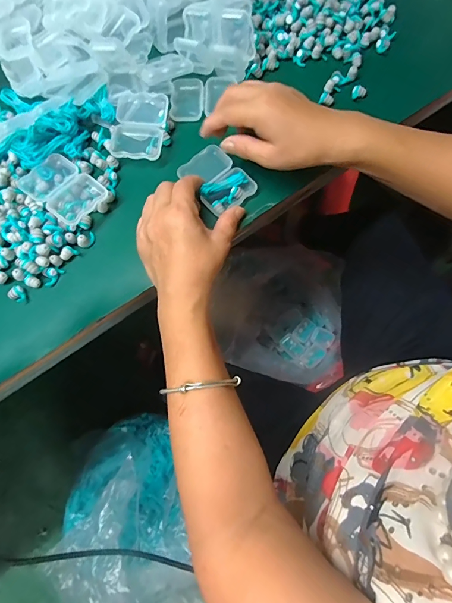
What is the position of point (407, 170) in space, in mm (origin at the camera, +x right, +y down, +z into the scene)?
(163, -118, 306)

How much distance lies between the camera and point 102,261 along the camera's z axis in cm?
36.1

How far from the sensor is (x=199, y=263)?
30.2 centimetres

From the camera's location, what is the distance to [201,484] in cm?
24.7

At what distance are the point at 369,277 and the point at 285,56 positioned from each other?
0.347m

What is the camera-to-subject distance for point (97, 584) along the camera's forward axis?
0.557 m

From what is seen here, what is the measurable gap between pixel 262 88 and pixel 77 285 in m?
0.260

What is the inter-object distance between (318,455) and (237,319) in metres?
0.466

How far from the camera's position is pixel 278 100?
0.977ft

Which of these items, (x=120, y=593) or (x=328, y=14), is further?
(x=120, y=593)

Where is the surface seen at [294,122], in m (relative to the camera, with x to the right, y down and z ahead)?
(0.059, -0.155, 0.296)

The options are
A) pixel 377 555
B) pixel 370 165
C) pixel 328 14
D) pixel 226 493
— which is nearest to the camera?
pixel 377 555

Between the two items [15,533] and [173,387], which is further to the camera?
[15,533]

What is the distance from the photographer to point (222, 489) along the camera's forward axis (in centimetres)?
24.3

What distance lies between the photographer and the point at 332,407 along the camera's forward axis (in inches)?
15.39

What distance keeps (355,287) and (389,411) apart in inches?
11.86

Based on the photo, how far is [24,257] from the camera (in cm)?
33.8

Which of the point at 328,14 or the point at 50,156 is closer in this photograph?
the point at 50,156

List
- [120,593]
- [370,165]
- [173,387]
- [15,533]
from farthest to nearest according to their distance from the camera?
[15,533], [120,593], [370,165], [173,387]

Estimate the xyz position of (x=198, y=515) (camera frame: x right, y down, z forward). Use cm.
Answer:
(-1.9, 15.0, 24.0)

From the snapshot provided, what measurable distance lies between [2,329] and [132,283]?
0.438 ft

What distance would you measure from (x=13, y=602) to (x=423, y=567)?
4.173 feet

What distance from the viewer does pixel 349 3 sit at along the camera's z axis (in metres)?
0.407
